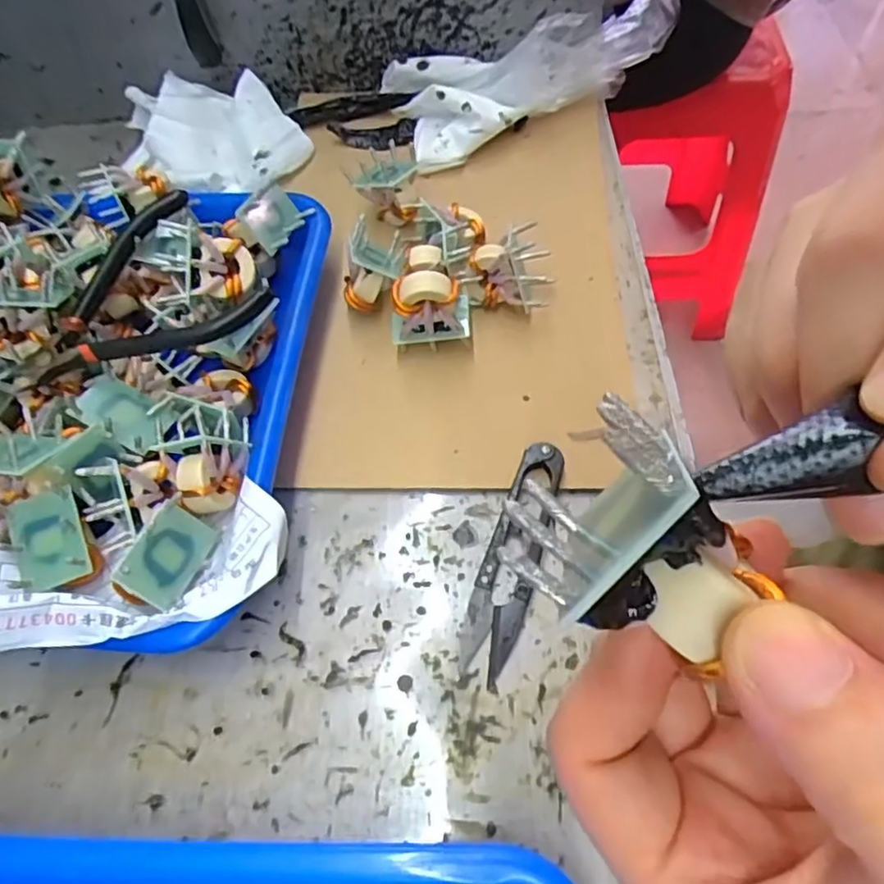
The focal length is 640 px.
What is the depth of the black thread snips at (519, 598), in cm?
26.9
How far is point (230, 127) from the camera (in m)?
0.389
